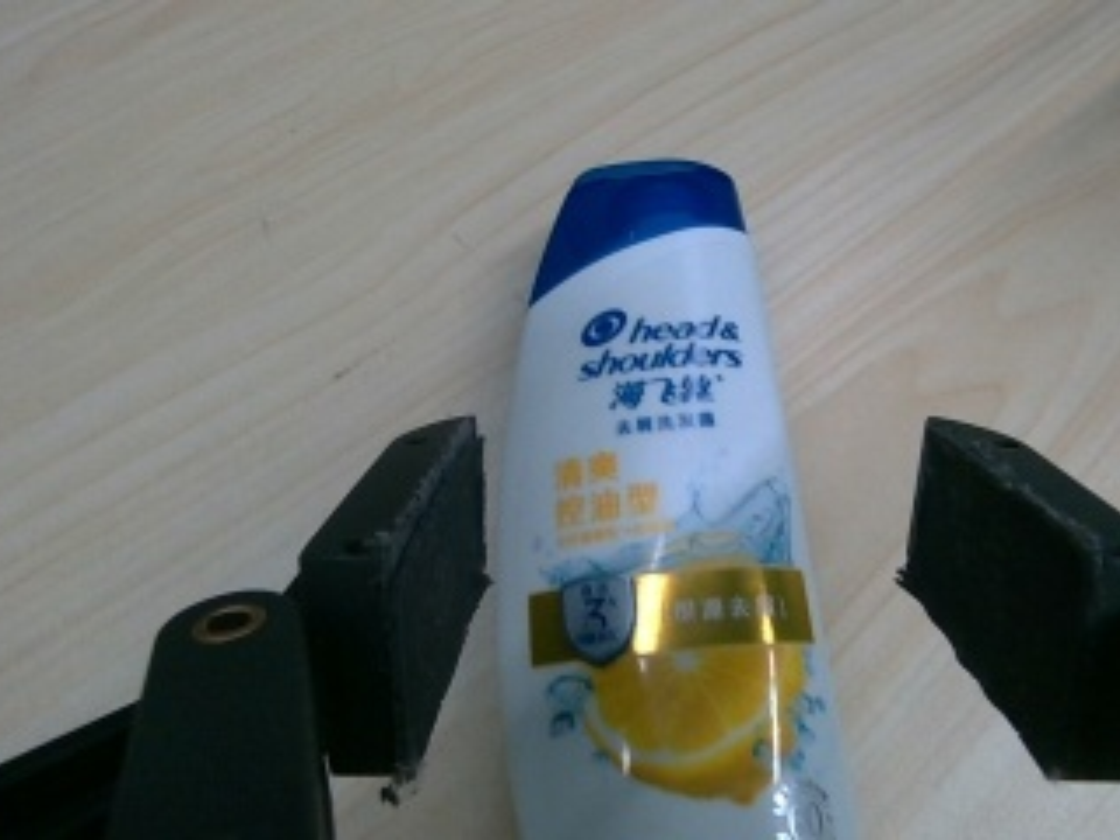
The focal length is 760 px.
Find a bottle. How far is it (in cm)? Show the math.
Location: (663, 526)
Opposite edges: (503, 541), (796, 490)
Size in pixels = √((796 − 503)² + (541 − 490)²) = 297 px
True size ≈ 5.7 cm
Distance from the camera = focal length × true size / size in pixels = 760 × 5.7 / 297 = 14.6 cm
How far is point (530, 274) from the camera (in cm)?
20.2
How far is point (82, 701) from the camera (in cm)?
15.3
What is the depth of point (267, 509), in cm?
17.1
